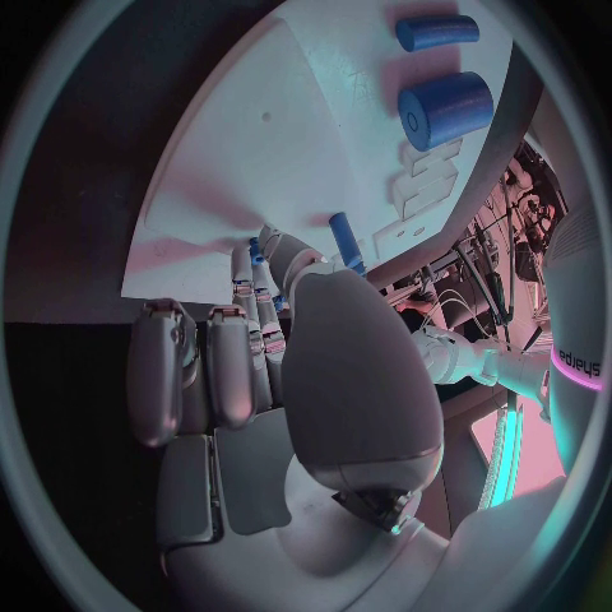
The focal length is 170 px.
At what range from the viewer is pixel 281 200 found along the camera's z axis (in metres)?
0.118

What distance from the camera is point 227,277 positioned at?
188 millimetres

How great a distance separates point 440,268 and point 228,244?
1.538 metres

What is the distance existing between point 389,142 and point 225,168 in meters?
0.115

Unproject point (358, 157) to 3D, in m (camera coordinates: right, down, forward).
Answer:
(0.042, -0.087, 0.104)

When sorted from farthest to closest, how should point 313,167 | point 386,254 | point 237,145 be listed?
point 386,254, point 313,167, point 237,145

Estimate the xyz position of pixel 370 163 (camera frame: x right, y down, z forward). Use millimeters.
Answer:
(55, -89, 111)

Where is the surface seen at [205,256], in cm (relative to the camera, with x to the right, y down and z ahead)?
(-8.9, -3.6, 14.4)

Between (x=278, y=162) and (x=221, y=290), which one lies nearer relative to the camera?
(x=278, y=162)

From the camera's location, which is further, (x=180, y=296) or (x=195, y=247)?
(x=180, y=296)

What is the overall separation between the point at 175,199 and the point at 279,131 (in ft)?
0.223

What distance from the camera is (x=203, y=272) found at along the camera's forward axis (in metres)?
0.163

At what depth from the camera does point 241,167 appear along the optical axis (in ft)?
0.275

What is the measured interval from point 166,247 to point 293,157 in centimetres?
11.4

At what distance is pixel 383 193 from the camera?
147 mm

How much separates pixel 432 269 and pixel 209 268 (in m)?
1.506

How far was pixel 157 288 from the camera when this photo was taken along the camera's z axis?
0.151 m

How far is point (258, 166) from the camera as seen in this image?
0.286ft

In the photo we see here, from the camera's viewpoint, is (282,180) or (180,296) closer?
(282,180)

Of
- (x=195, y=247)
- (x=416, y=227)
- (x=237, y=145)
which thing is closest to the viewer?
(x=237, y=145)

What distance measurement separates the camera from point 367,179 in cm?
12.6

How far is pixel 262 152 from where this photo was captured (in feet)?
0.264

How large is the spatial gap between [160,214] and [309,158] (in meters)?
0.099
